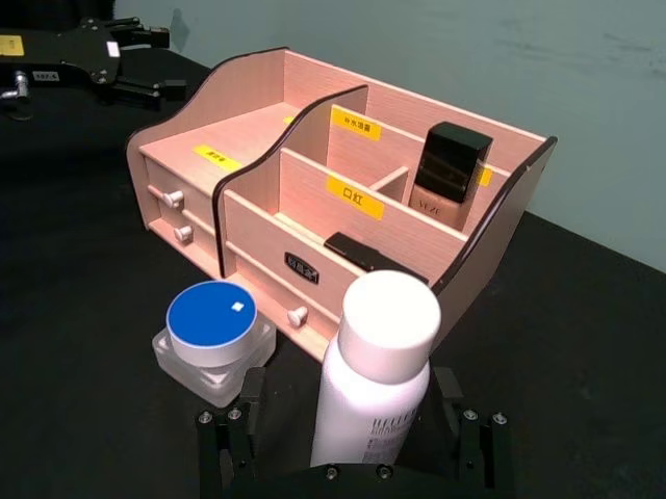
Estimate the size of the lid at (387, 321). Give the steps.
Actual size ~ 4.0 cm
Endpoints: (369, 379), (404, 273)
Apparent size = sqrt((404 - 369)**2 + (379 - 273)**2) = 112 px
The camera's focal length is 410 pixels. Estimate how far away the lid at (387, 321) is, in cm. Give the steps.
Depth = focal length * actual size / apparent size = 410 * 4.0 / 112 = 14.6 cm
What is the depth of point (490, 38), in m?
0.436
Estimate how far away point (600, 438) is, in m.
0.266
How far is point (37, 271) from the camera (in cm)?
33.6
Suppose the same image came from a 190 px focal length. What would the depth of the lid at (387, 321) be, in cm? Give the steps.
Depth = focal length * actual size / apparent size = 190 * 4.0 / 112 = 6.8 cm
